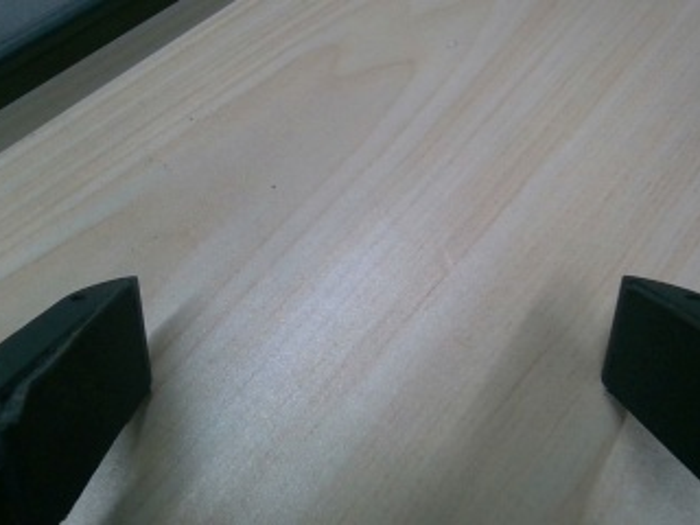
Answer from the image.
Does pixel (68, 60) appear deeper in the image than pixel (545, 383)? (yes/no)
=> Yes
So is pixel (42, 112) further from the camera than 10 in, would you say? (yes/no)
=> No
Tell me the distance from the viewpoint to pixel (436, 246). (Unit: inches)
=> 6.0
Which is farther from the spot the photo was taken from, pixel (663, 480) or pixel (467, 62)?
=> pixel (467, 62)
